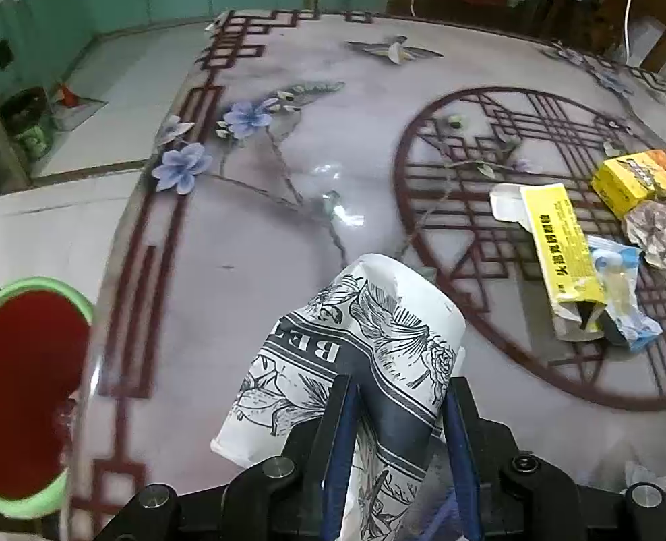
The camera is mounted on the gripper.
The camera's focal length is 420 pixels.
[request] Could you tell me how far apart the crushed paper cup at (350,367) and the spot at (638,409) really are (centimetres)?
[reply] 26.8 centimetres
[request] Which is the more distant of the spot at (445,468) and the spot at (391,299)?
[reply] The spot at (445,468)
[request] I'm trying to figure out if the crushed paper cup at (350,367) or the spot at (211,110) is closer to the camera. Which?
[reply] The crushed paper cup at (350,367)
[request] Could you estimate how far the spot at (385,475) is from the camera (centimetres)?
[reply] 10.3 centimetres
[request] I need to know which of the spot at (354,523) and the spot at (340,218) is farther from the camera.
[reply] The spot at (340,218)
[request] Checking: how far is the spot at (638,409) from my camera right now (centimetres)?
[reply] 23.7 centimetres
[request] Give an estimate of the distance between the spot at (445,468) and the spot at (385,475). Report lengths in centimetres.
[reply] 14.7 centimetres
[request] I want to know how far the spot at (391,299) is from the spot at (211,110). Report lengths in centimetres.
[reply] 37.8 centimetres
